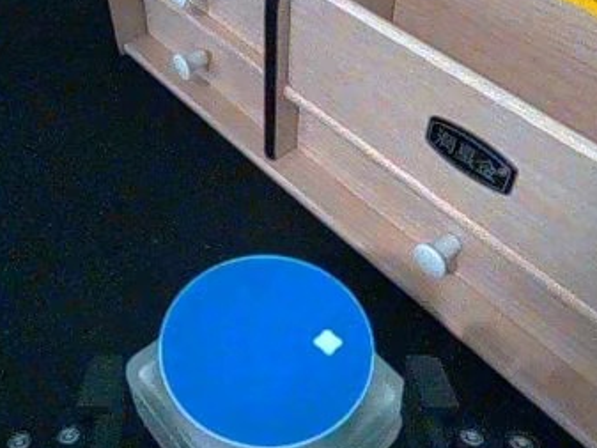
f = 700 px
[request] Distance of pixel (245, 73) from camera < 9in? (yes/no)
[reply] no
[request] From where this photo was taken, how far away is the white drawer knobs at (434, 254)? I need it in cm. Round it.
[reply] 23cm
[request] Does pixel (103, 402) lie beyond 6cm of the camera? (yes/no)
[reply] yes
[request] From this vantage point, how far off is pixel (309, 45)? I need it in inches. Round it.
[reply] 9in
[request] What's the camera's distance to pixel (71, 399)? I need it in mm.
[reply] 223mm
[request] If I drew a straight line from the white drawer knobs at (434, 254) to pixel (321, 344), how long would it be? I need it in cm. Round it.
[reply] 7cm
